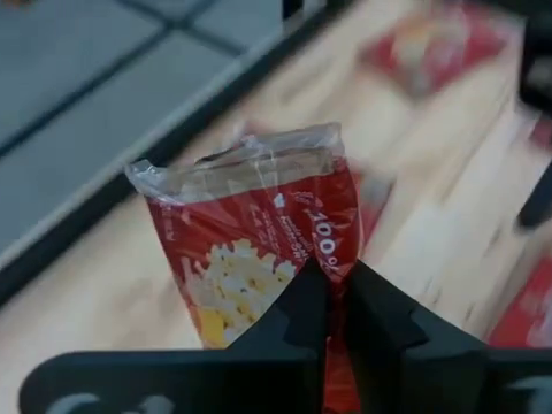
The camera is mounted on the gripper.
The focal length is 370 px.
Question: Looking at this photo, what's the depth of the spot at (365,376)?
Answer: about 7.8 centimeters

Question: What depth does the camera see the spot at (185,330) at?
Answer: about 30.2 centimeters

Question: Could you check which is nearer to the camera, the spot at (97,48) or the spot at (319,206)?
Answer: the spot at (319,206)

